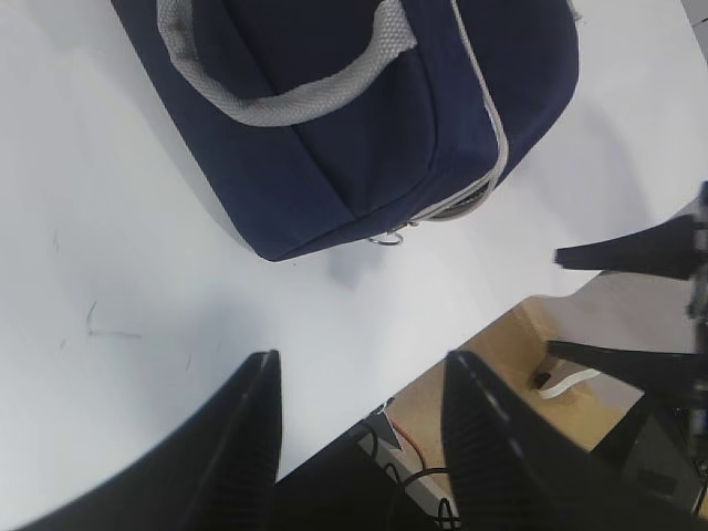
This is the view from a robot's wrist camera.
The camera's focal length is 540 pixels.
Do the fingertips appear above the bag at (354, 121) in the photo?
No.

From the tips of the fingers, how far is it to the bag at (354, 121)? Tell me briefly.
Something like 133 mm.

